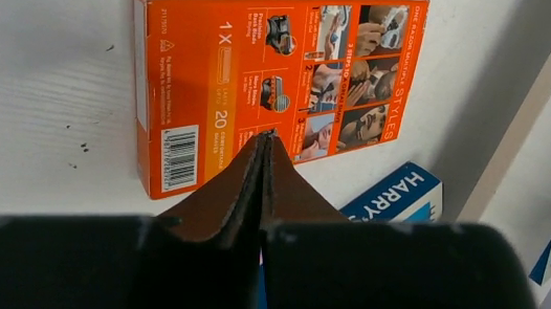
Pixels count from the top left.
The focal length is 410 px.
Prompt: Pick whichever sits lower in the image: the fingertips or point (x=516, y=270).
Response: point (x=516, y=270)

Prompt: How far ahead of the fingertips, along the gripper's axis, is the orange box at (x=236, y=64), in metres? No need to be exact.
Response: 0.06

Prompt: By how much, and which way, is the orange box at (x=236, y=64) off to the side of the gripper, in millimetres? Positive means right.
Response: -18

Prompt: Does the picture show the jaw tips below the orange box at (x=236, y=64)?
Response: yes

